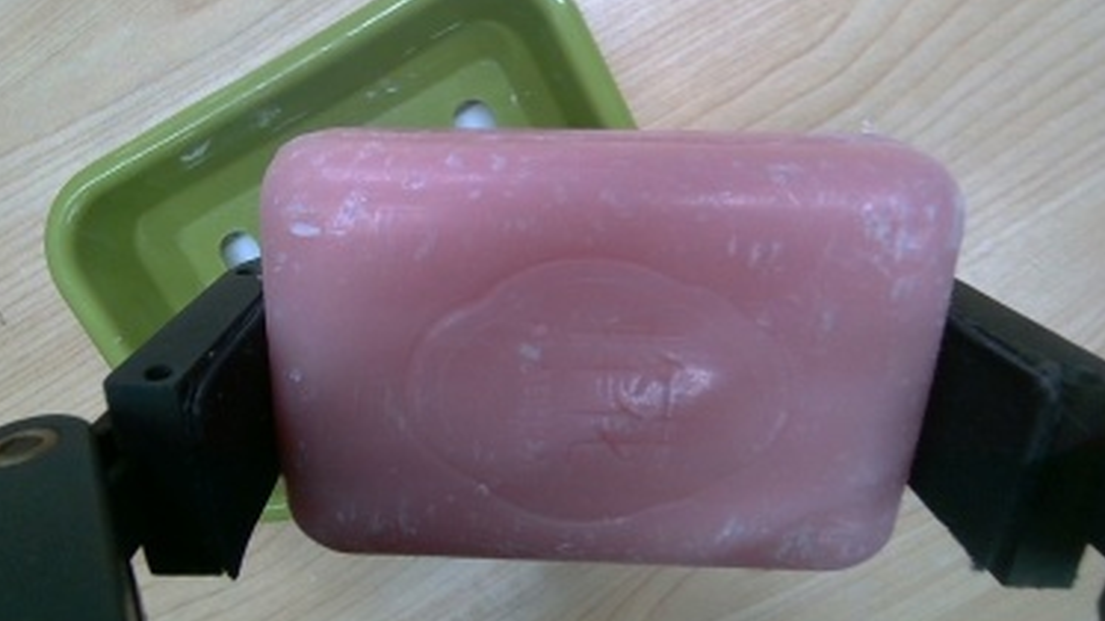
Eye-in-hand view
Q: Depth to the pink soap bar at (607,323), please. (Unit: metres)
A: approx. 0.064 m
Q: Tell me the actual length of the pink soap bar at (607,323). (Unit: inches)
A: approx. 2.8 in
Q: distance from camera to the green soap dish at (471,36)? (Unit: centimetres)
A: approx. 15.4 cm
